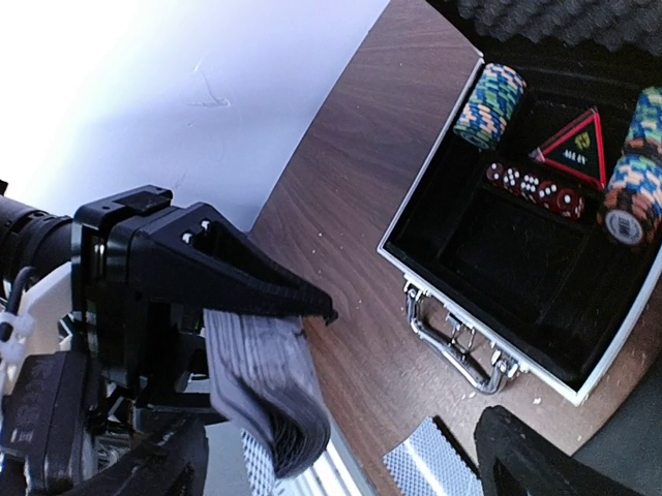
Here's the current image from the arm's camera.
- pixel (294, 18) camera distance: 0.513 m
- pixel (325, 465) depth estimate: 0.306 m
- Distance (pixel (325, 465), pixel (264, 92)): 0.562 m
- pixel (636, 285) camera depth: 0.141 m
- pixel (294, 18) distance from pixel (579, 266): 0.566 m
- pixel (254, 372) distance from viewpoint: 0.094 m
- estimated depth of pixel (594, 219): 0.183 m
- distance from pixel (594, 219) to pixel (636, 285): 0.057 m
